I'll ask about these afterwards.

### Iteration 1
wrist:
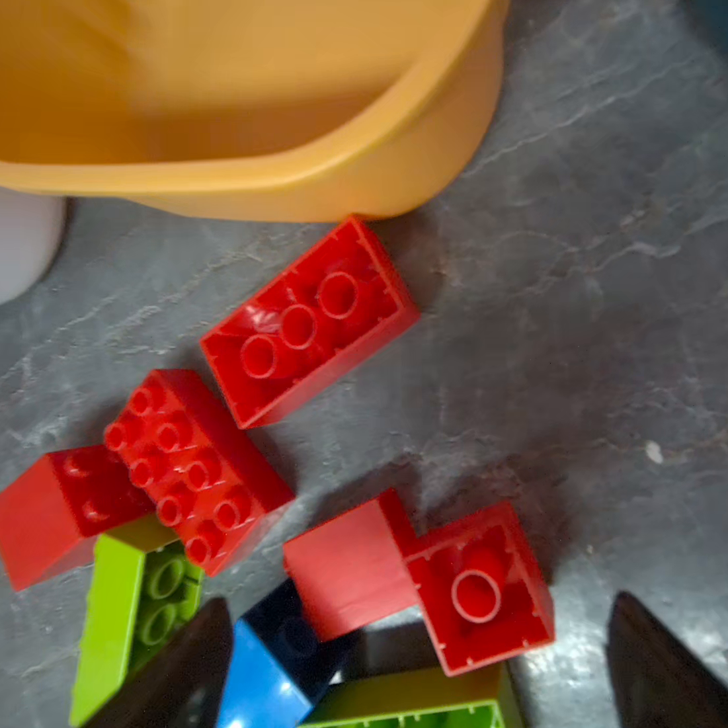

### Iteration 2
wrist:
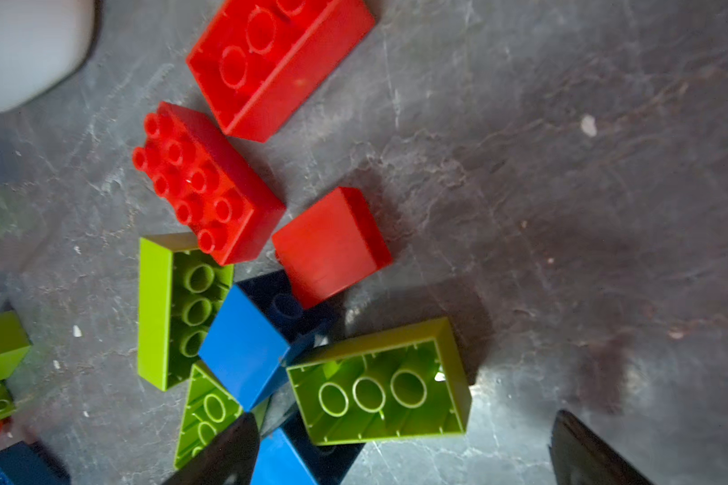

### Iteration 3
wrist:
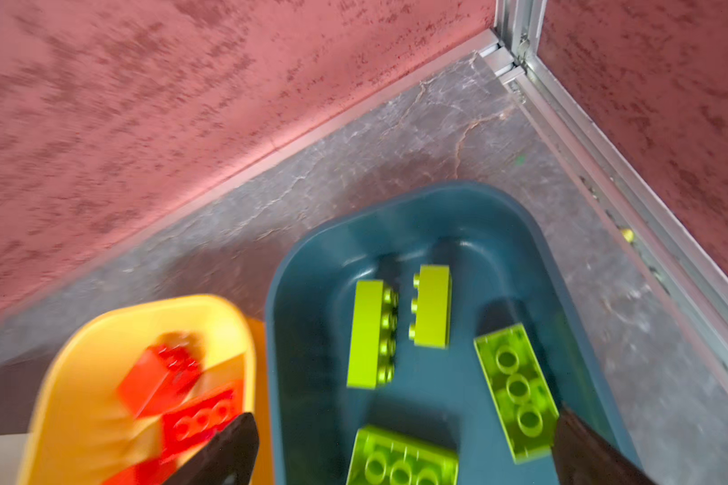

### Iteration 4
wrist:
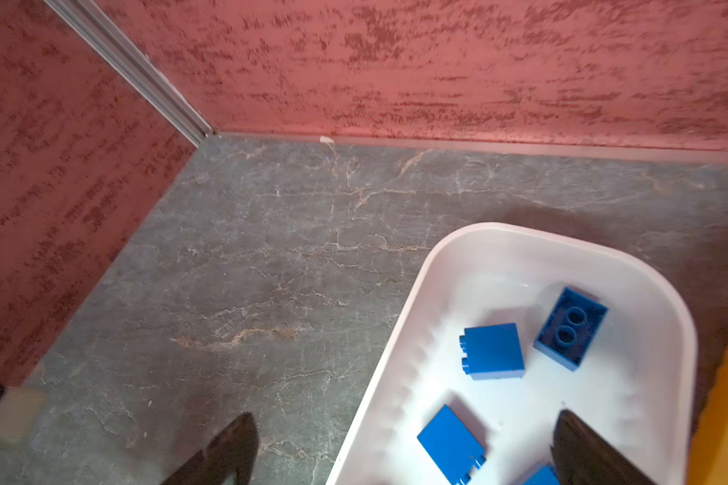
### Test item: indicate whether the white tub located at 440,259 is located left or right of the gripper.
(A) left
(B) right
(B)

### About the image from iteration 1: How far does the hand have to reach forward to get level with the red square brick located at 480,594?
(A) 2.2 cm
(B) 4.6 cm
(A)

